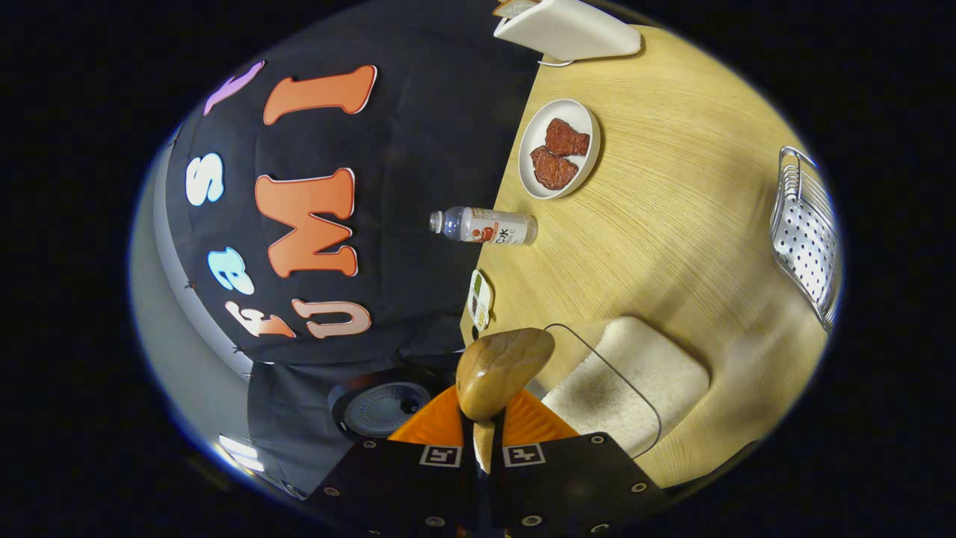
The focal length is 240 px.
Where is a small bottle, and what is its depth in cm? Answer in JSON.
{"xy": [469, 225], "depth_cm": 39.7}
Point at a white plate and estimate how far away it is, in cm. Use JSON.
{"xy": [565, 109], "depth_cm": 29.5}
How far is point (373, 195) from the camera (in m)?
0.582
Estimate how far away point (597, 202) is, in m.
0.294
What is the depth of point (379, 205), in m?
0.608
